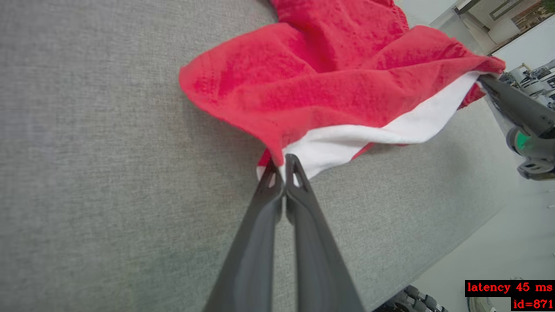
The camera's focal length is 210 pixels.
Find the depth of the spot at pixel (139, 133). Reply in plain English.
It's 4.4 inches away.
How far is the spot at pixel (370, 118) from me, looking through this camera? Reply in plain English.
6.7 inches from the camera.
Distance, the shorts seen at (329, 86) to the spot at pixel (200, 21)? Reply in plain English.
It comes to 4.3 inches.
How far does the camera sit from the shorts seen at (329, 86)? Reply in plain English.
About 5.9 inches from the camera.
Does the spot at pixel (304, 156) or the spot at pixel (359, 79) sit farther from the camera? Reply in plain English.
The spot at pixel (359, 79).
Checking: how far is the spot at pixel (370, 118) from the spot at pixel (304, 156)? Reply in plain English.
My estimate is 2.8 inches.
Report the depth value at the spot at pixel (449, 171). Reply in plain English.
The spot at pixel (449, 171) sits about 10.3 inches away.
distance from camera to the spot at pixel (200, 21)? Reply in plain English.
It's 6.1 inches away.
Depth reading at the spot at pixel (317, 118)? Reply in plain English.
About 5.5 inches.
